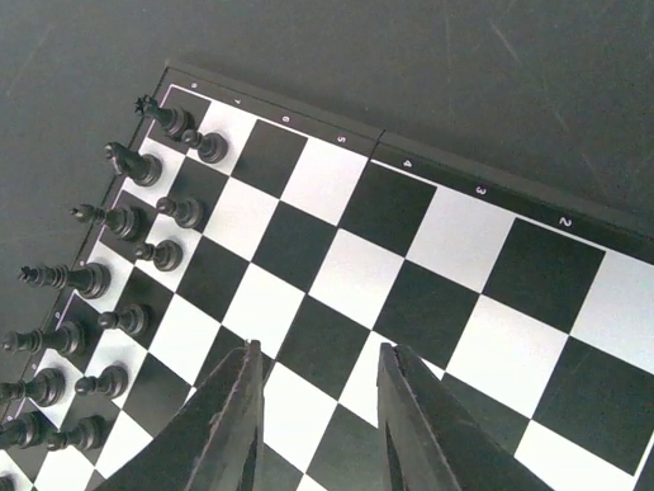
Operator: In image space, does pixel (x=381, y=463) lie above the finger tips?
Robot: No.
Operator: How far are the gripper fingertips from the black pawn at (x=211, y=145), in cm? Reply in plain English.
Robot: Estimated at 16.3 centimetres.
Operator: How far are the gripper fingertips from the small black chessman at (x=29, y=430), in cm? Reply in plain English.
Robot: Estimated at 23.4 centimetres.
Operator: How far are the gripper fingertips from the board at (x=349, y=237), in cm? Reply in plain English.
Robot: Estimated at 11.7 centimetres.
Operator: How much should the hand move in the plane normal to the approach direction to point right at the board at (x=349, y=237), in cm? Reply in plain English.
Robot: It's 1.4 centimetres right and 3.4 centimetres down in the gripper's frame.
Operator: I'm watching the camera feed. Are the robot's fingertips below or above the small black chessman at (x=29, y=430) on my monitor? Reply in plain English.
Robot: The robot's fingertips appear above the small black chessman at (x=29, y=430) in the shot.
